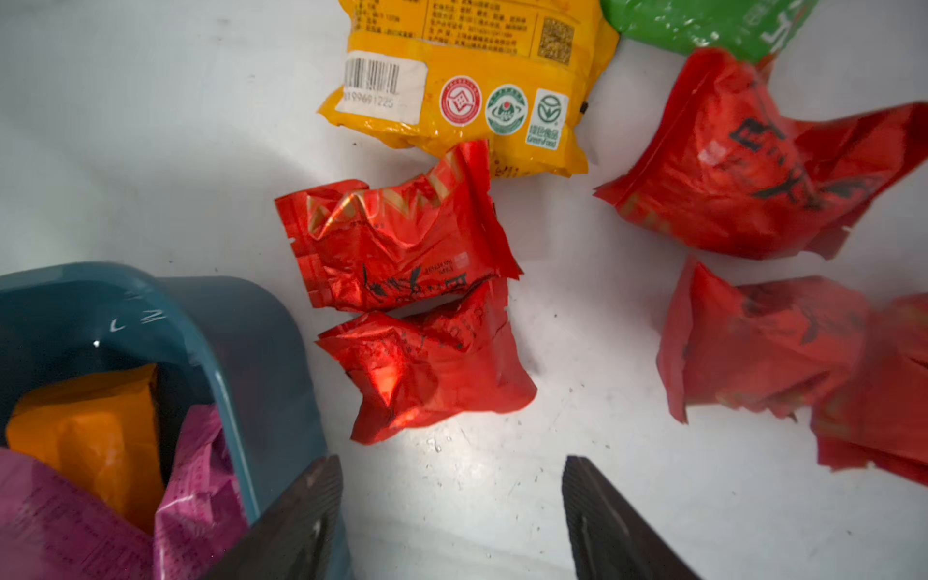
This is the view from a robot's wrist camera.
If I stand where the camera is, which way do I move my hand to go from the green packet at (752,29) to the red sachet at (391,246), left or right?
left

Turned a quarter turn clockwise, would the green packet at (752,29) sit above the yellow sachet at (459,71) in the picture?
no

